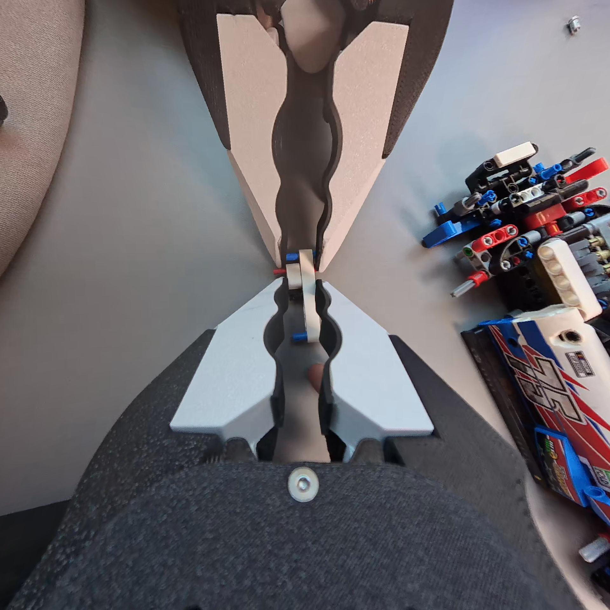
How far does the spot at 244,48 lie from the point of view of this shot? A rough figure will do.
=> 9 cm
Tell me if the spot at 473,290 is beyond 30 cm from the camera.
=> Nope
what depth is the spot at 156,323 at
A rough figure will do.
=> 15 cm
Depth to the spot at 24,219, please. A rough figure will do.
=> 14 cm
Range to the spot at 86,325? A rough figure will do.
=> 14 cm
Say the depth of the spot at 314,216. A rough figure will do.
=> 16 cm
Looking at this photo, what's the depth of the spot at 197,260? A rough figure will do.
=> 15 cm
